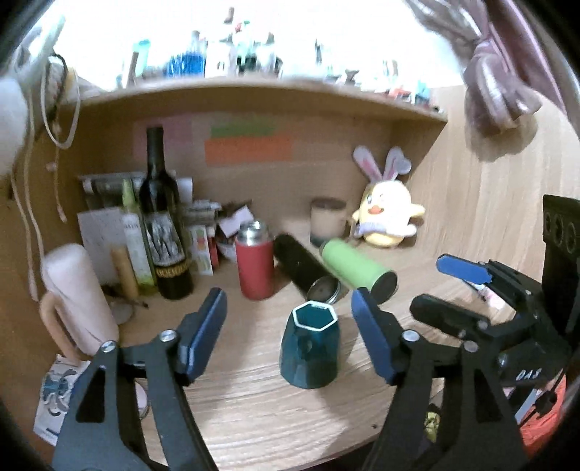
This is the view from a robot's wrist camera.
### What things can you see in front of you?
I can see a teal container, a red container, black and green cylinders, a dark tall bottle, a plush toy with bunny ears and a shelf full of items, all around a wooden surface.

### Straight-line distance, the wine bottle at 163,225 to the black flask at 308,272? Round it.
24 cm

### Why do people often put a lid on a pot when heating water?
A lid keeps the heat in, so the water boils sooner.

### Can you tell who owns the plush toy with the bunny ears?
No, I can't tell who owns it.

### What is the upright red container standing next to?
A black cylinder lying on its side.

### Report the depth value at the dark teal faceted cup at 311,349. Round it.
19 cm

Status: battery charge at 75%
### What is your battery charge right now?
It's at 75%.

